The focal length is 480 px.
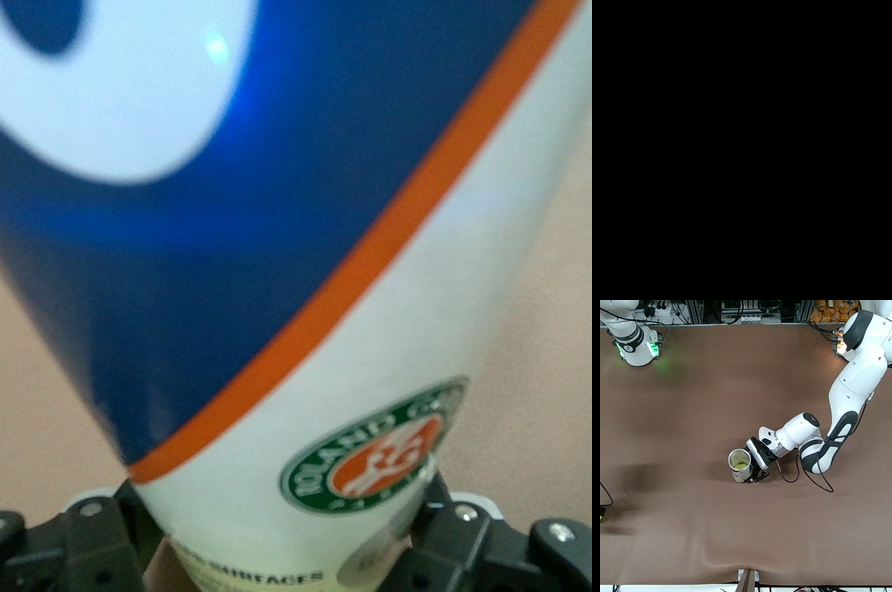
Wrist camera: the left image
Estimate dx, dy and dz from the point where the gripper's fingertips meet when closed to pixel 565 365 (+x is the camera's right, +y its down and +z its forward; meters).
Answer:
(0.123, -0.033, 0.044)

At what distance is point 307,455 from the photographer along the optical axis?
7.7 cm

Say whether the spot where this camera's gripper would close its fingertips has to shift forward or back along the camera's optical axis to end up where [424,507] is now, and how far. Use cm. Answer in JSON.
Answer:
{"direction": "back", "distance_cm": 4.3}

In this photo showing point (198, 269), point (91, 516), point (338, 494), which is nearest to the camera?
point (198, 269)

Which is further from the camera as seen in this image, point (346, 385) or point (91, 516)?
point (91, 516)

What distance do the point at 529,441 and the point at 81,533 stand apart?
0.525ft

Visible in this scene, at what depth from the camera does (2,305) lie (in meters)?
0.237

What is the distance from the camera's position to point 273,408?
7.1cm

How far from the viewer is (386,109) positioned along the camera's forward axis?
5.2cm

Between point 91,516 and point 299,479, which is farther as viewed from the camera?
point 91,516

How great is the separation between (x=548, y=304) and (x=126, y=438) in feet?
0.716

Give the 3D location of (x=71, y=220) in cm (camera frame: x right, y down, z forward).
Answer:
(-2.8, -0.9, 6.0)

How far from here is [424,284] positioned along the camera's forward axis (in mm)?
65

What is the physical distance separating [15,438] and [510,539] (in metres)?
0.178

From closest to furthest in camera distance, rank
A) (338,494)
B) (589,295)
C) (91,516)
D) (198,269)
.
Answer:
(198,269) → (338,494) → (91,516) → (589,295)

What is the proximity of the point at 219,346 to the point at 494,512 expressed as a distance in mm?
105

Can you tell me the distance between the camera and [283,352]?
6.7cm

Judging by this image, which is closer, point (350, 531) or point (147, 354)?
point (147, 354)

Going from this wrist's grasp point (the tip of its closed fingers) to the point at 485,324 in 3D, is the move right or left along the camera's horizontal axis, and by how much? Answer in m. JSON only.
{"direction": "right", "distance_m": 0.066}

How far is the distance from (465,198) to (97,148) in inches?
1.75

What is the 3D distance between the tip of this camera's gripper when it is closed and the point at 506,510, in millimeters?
77

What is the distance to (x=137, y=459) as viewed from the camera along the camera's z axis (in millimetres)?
89

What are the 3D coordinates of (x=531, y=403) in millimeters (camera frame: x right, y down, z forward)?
(99, 46, 196)

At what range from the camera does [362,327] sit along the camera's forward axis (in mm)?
66

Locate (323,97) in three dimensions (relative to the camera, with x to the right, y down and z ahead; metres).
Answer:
(0.003, -0.021, 0.050)

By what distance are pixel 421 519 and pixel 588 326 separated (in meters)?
0.155

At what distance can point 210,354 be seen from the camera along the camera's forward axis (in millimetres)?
68
